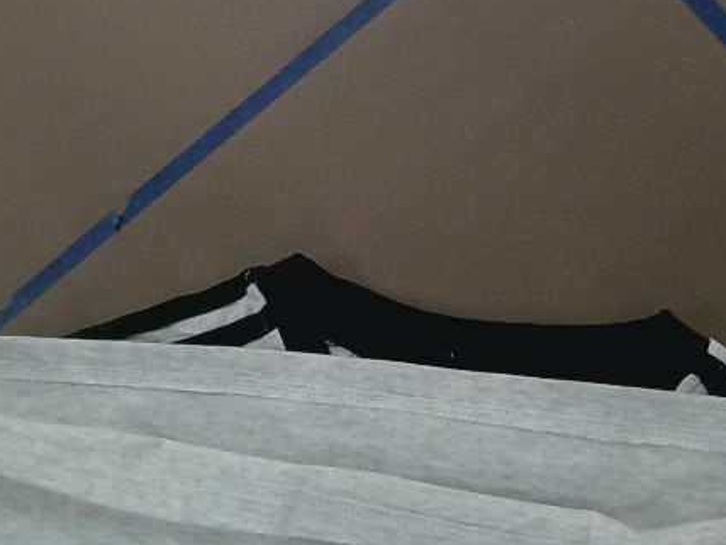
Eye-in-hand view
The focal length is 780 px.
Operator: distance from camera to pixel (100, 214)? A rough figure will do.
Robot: Maybe 38 cm.
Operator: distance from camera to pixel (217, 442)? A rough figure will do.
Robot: Maybe 35 cm.
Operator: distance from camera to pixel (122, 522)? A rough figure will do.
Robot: Maybe 36 cm.
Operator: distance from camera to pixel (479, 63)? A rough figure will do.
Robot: Maybe 35 cm.
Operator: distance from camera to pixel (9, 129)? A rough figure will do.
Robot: Maybe 40 cm.
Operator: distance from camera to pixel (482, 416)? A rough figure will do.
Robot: Maybe 33 cm.
